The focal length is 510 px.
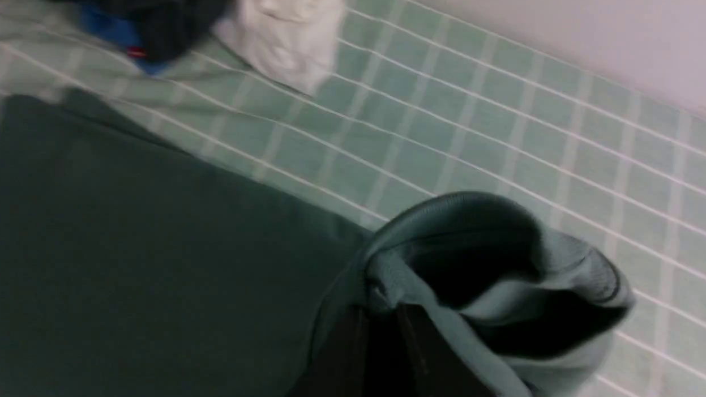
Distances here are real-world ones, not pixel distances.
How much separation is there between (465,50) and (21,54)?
39.0 centimetres

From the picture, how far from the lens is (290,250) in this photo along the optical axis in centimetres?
38.8

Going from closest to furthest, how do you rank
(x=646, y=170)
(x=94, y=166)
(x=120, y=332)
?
1. (x=120, y=332)
2. (x=94, y=166)
3. (x=646, y=170)

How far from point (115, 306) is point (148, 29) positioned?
23.4 centimetres

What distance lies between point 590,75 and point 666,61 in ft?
0.21

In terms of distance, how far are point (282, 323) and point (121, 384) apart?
0.11 meters

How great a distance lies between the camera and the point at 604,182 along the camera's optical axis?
17.30 inches

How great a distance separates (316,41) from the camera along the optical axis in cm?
47.6

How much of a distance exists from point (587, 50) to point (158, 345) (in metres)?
0.46

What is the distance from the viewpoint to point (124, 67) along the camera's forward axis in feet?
1.47

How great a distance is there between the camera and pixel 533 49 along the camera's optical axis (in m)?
0.50

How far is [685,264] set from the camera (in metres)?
0.41

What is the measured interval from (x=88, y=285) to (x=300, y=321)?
0.15 meters

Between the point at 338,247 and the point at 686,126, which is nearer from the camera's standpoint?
the point at 338,247

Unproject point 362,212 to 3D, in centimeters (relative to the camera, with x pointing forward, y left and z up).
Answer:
(40.8, -0.7, -1.1)

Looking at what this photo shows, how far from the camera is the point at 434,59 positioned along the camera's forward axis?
48.1 cm

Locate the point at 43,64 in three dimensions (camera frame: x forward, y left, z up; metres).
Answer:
(0.443, 0.261, 0.112)

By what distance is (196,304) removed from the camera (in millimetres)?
367

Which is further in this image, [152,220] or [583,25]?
[583,25]

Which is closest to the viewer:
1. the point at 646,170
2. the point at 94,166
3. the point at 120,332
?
the point at 120,332

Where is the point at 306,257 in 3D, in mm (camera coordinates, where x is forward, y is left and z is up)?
(386, 35, -44)

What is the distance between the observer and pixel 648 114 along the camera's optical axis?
1.555ft
